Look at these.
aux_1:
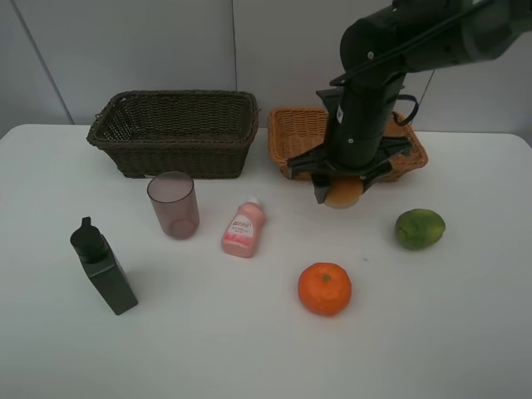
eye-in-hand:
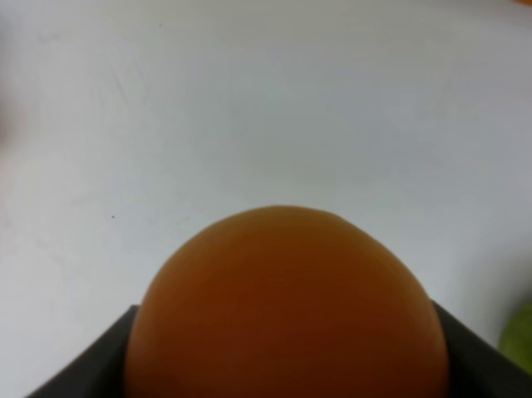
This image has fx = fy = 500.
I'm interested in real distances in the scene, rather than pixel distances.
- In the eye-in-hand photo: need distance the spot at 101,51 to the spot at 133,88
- 18 mm.
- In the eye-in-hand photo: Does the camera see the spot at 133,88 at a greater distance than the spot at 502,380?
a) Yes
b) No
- a
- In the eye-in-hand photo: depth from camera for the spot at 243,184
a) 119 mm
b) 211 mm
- b
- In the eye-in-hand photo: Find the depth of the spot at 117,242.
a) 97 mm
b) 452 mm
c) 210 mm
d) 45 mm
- c
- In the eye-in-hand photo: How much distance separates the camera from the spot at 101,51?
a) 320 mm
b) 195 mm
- b
